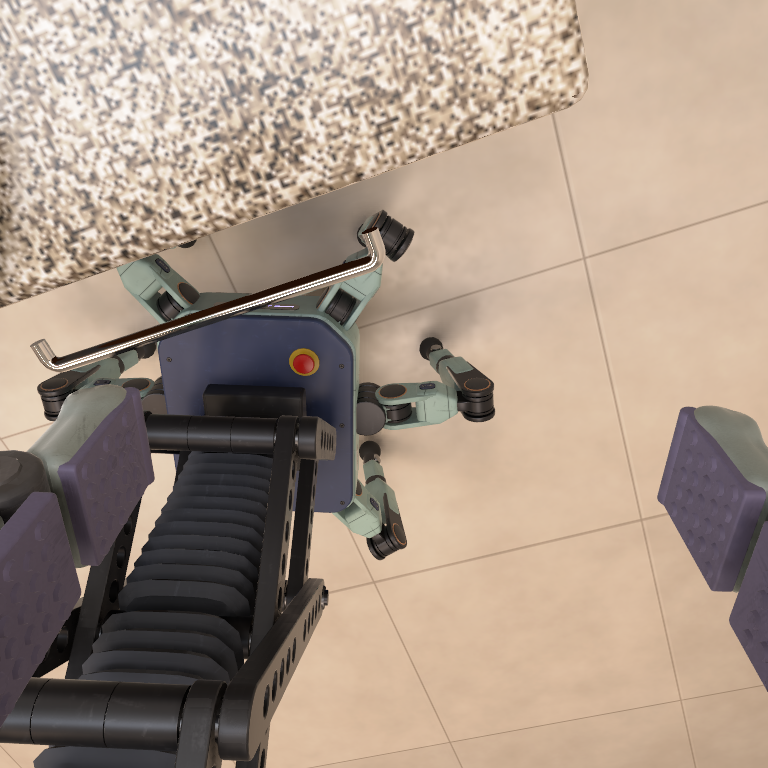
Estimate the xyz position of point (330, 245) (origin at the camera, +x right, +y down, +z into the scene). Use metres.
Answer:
(-0.100, -0.259, 1.266)

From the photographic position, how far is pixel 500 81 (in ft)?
0.993

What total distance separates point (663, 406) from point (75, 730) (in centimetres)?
123.8

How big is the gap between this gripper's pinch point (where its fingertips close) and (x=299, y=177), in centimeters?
22.2

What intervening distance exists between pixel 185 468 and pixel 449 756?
1.519 m

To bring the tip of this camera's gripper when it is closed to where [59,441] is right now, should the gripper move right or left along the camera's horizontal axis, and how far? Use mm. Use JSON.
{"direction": "left", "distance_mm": 60}

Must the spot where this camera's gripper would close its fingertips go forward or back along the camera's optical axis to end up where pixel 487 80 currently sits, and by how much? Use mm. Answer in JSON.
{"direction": "forward", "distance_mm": 163}

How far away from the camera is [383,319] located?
4.372 feet

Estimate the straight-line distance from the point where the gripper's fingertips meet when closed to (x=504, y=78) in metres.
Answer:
0.225

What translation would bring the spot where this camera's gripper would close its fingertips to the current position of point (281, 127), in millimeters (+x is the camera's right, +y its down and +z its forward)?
(-52, -131, 176)

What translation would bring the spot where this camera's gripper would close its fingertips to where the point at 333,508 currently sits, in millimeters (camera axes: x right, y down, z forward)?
(-93, 207, 1049)

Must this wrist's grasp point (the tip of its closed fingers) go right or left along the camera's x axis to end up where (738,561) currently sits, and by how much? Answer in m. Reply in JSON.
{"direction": "right", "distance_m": 0.056}

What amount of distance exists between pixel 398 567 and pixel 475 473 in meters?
0.329

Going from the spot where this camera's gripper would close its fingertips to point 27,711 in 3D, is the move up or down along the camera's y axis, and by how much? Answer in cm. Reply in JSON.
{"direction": "down", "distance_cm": 22.0}

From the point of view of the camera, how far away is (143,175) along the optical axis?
1.077 feet

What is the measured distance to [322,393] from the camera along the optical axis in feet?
3.541

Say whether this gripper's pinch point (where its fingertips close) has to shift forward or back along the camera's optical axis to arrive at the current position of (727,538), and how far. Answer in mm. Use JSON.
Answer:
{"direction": "back", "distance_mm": 26}

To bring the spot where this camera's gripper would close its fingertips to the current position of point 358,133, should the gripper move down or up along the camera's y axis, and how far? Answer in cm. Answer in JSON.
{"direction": "up", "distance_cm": 12.9}

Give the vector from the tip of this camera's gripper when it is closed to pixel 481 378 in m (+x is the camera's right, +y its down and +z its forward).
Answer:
(0.160, -0.021, 0.998)

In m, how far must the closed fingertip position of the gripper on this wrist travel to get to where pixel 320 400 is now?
0.952
